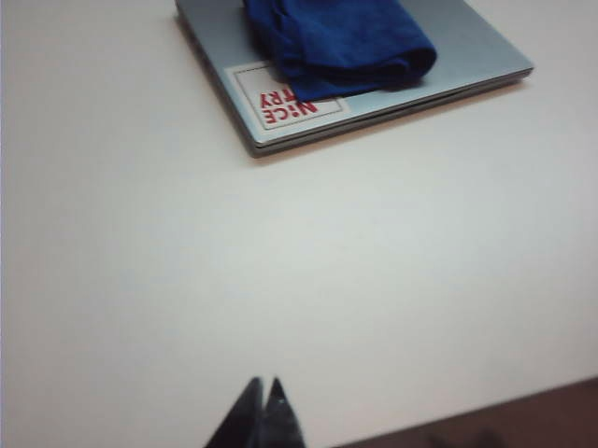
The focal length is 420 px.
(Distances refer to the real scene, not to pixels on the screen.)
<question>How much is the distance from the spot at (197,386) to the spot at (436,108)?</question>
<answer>approx. 13.6 inches</answer>
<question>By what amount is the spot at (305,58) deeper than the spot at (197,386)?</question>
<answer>approx. 4.7 inches</answer>
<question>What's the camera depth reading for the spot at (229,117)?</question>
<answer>approx. 15.6 inches</answer>
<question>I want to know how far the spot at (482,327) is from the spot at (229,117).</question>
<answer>approx. 11.0 inches</answer>
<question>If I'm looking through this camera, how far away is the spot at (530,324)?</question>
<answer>approx. 12.3 inches</answer>
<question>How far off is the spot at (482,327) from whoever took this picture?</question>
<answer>approx. 12.1 inches</answer>
